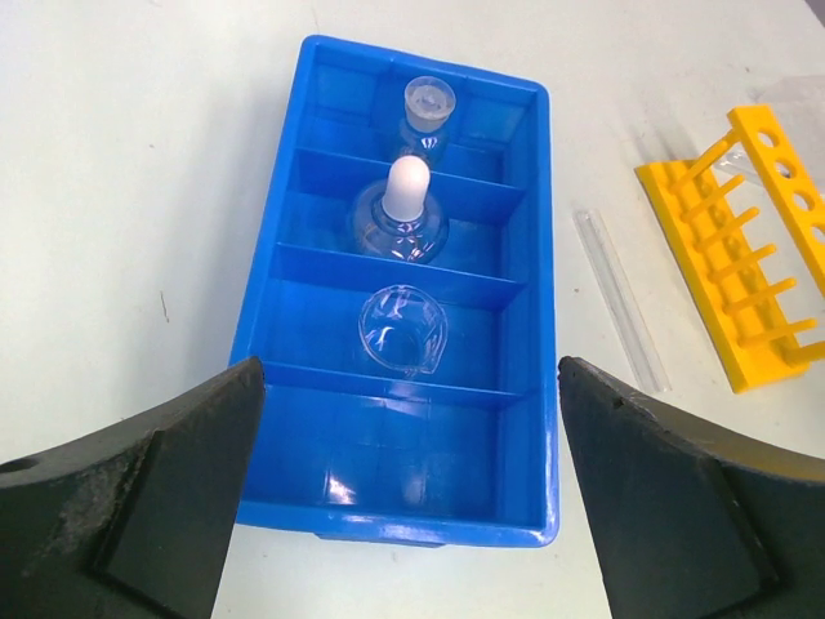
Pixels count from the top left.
### Would moving the gripper left take it away from the blue tray at 442,458?
Yep.

### left or right: which way does the blue tray at 442,458 go to reach the yellow holed plastic tube rack at 761,351?
Right.

### For moving the blue tray at 442,458 to the yellow holed plastic tube rack at 761,351, state the direction in the image: up or down.
Up.

